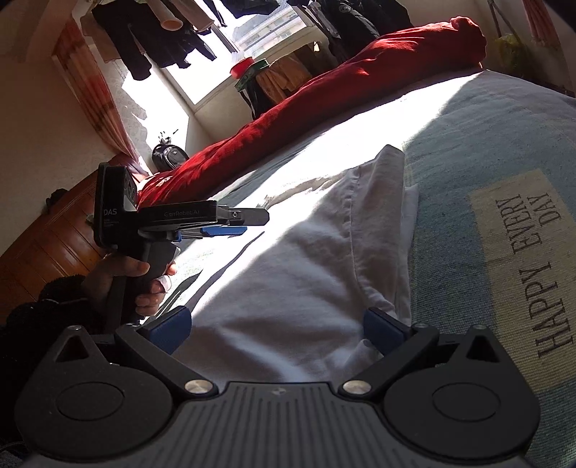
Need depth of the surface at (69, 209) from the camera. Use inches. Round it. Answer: Depth: 50 inches.
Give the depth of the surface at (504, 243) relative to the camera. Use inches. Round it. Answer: Its depth is about 5 inches.
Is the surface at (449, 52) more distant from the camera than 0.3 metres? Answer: yes
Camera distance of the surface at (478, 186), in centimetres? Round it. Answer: It's 17 centimetres away.
